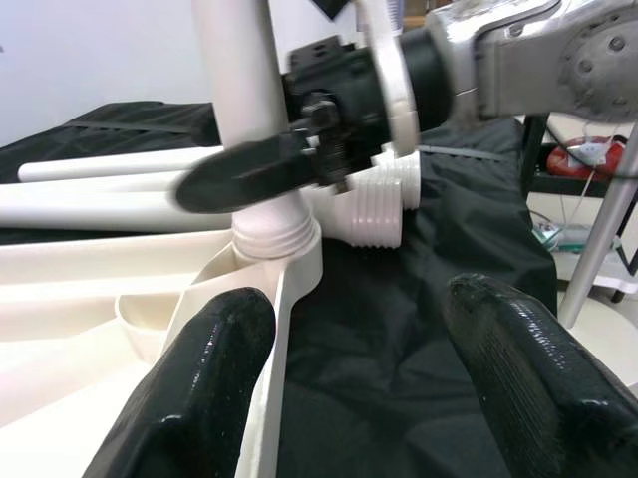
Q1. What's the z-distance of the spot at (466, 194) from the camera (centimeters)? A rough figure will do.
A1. 34

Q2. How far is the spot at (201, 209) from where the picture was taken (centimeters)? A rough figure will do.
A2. 19

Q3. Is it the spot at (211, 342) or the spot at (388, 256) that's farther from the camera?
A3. spot at (388, 256)

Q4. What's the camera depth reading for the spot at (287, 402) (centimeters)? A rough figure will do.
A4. 19

